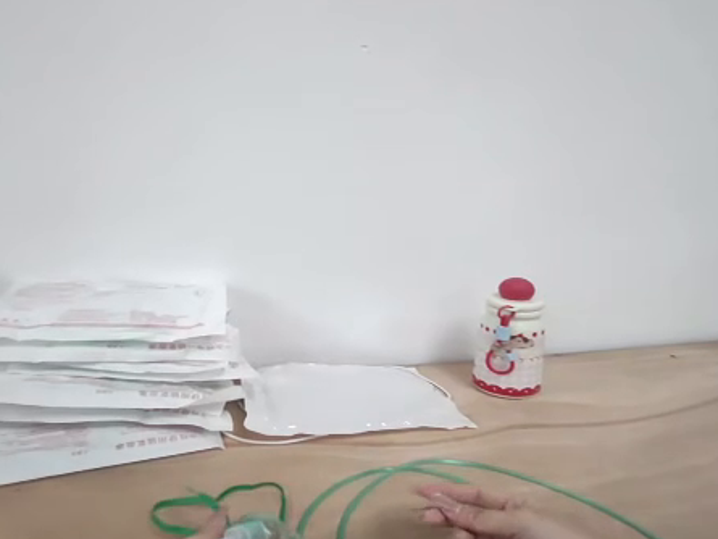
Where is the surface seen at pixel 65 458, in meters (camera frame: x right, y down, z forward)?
(-0.277, 0.234, 0.453)

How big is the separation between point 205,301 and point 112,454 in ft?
0.689

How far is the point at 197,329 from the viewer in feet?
1.603

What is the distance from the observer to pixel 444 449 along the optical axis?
536 mm

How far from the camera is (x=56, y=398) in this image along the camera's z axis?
43.1 cm

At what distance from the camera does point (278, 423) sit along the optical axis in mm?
523

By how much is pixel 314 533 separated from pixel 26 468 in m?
0.269

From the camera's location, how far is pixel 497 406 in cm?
62.8

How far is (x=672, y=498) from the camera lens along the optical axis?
1.651 ft

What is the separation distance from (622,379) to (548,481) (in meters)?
0.274

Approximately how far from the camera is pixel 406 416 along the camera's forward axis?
580 millimetres

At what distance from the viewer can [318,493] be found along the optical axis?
453mm

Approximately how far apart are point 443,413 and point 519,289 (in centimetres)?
20.6

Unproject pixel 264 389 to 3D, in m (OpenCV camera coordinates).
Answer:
(-0.113, 0.182, 0.589)

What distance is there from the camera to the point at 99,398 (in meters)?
0.450

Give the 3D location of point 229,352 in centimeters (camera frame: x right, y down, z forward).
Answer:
(-13.8, 11.3, 52.0)
